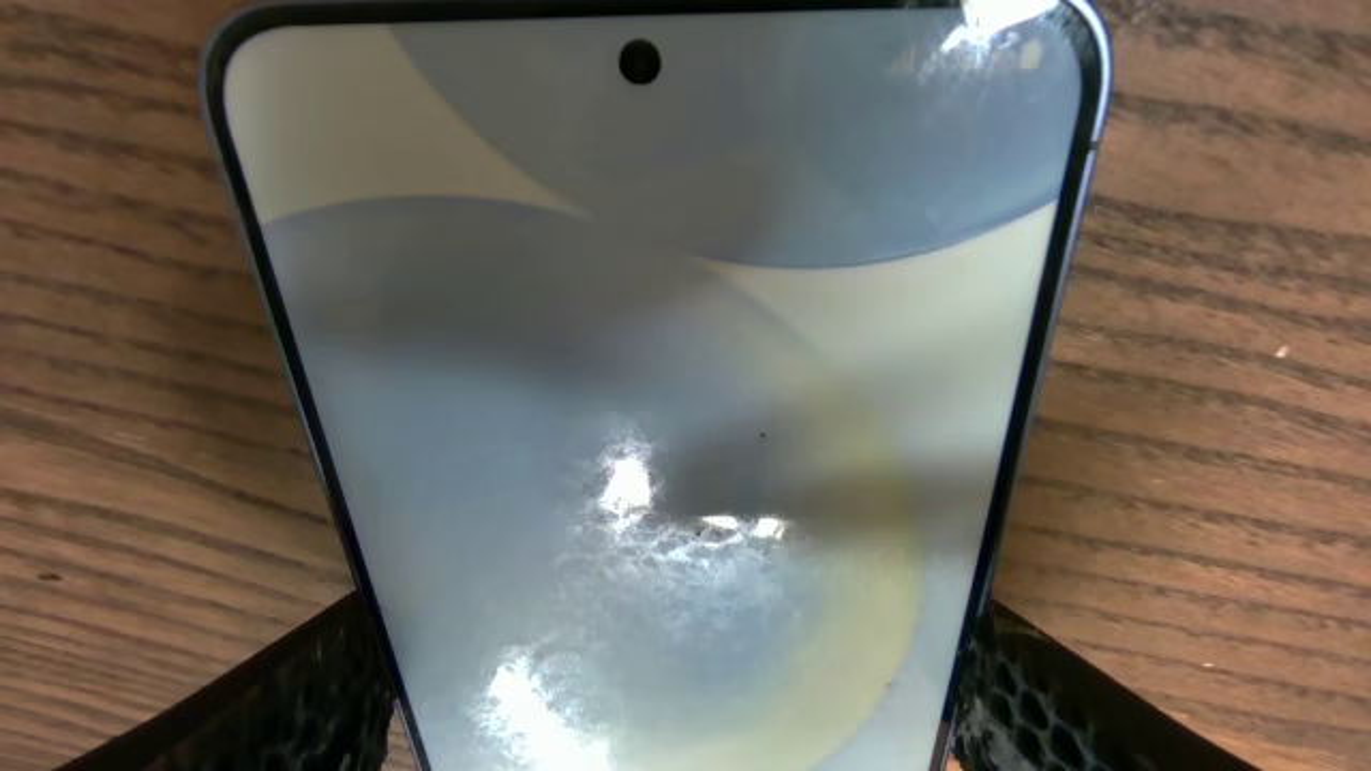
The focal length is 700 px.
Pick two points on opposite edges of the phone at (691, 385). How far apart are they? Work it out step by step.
Actual span ≈ 7.6 cm
Edge pixels: (294, 385), (1035, 385)
Span in pixels = 1035 − 294 = 741 px
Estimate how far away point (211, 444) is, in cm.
8.4
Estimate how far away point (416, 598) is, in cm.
8.4
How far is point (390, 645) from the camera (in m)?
0.088
